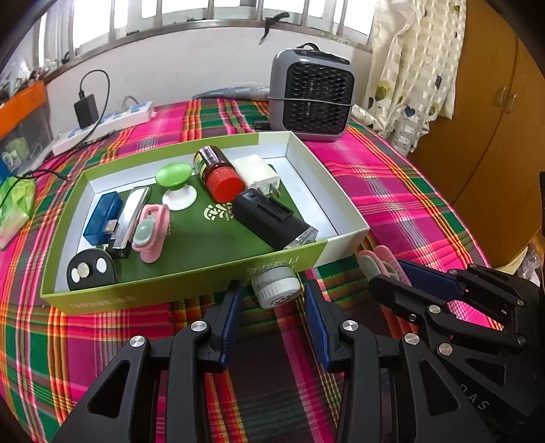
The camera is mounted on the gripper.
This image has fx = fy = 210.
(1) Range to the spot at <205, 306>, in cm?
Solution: 12.4 cm
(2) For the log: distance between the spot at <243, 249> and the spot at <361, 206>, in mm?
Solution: 127 mm
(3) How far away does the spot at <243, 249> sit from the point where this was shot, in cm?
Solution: 15.4 cm
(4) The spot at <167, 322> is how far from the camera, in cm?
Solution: 11.4 cm
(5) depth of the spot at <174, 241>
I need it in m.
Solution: 0.152 m
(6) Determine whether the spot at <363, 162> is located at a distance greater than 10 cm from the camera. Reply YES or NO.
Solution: YES
